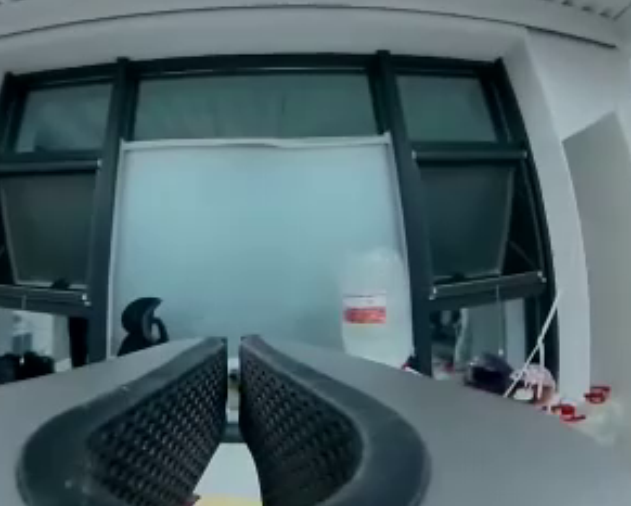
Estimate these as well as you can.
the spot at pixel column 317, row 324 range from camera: 1.82 meters
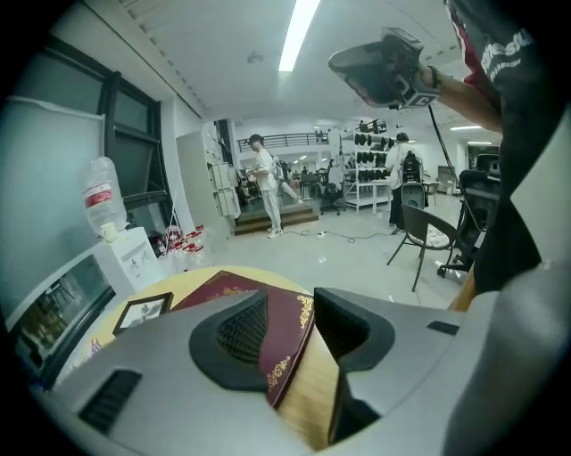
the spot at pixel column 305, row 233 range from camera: 2.32 meters
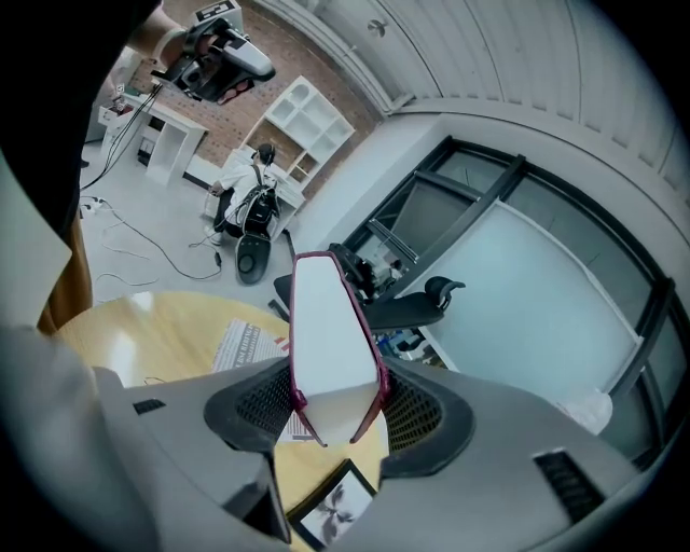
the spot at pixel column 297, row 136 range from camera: 1.69 meters
